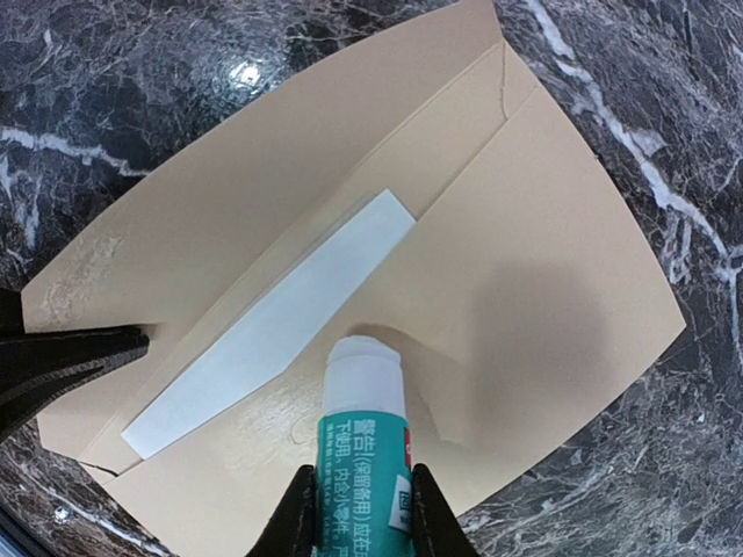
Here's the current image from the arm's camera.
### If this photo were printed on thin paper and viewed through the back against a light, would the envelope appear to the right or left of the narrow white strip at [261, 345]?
left

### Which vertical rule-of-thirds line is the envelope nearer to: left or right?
right

